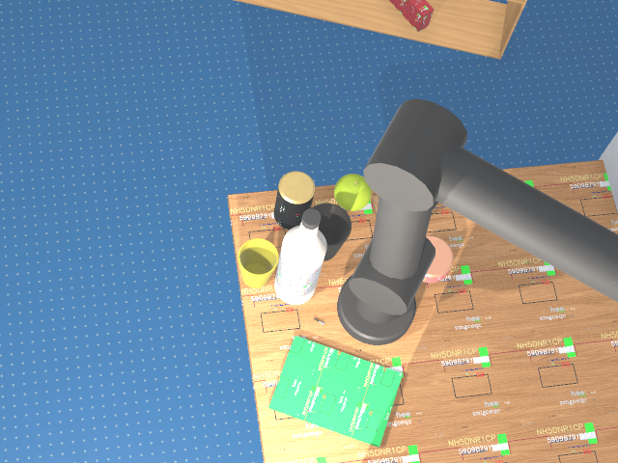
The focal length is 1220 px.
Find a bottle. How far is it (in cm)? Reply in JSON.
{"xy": [300, 259], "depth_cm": 204.9}
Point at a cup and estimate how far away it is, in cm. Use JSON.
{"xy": [257, 261], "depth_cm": 224.3}
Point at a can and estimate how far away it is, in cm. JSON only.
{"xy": [293, 199], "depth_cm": 217.8}
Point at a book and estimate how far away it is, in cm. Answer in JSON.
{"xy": [336, 391], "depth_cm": 215.6}
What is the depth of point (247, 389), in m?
2.942
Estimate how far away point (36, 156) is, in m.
3.138
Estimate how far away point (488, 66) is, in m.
3.392
